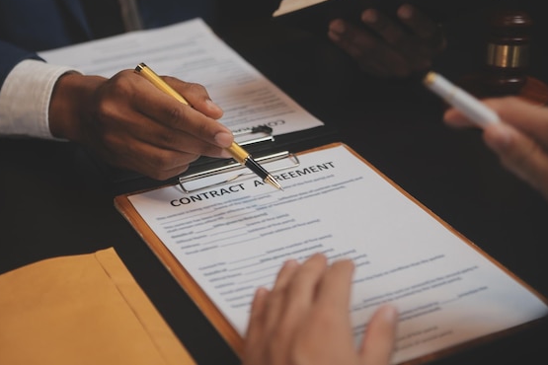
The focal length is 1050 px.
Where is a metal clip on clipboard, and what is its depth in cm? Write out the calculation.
Pixel: (238, 168)
Edges: (180, 187), (288, 151)
Span in the image = sqrt((288 - 180)^2 + (187 - 151)^2) = 114 px
Actual span: about 9.4 cm
Distance from the camera = focal length * actual span / span in the image = 1050 * 9.4 / 114 = 86.6 cm
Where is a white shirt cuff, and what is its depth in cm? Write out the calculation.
Pixel: (27, 100)
Edges: (11, 136), (43, 62)
Span in the image = sqrt((43 - 11)^2 + (136 - 62)^2) = 81 px
Actual span: about 7.3 cm
Distance from the camera = focal length * actual span / span in the image = 1050 * 7.3 / 81 = 94.6 cm
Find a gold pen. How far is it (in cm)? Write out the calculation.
Pixel: (232, 149)
Edges: (139, 64), (281, 188)
Span in the image = sqrt((281 - 139)^2 + (188 - 64)^2) = 189 px
Actual span: about 14.8 cm
Distance from the camera = focal length * actual span / span in the image = 1050 * 14.8 / 189 = 82.2 cm
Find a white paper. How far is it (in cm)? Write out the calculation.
Pixel: (194, 66)
Edges: (39, 52), (322, 123)
Span in the image = sqrt((322 - 39)^2 + (123 - 52)^2) = 292 px
Actual span: about 29.8 cm
Distance from the camera = focal length * actual span / span in the image = 1050 * 29.8 / 292 = 107.2 cm
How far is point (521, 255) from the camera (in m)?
0.753
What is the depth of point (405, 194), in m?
0.814
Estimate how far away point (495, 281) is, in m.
0.722
